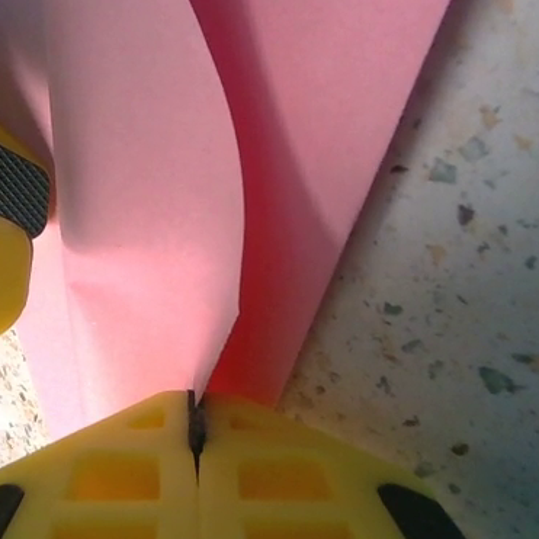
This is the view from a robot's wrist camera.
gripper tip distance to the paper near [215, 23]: 6.2 centimeters
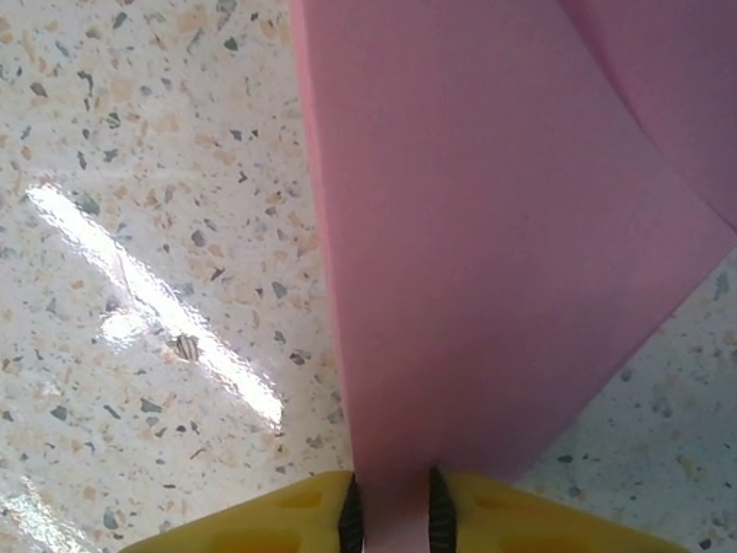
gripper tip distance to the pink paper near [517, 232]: 4.8 centimeters
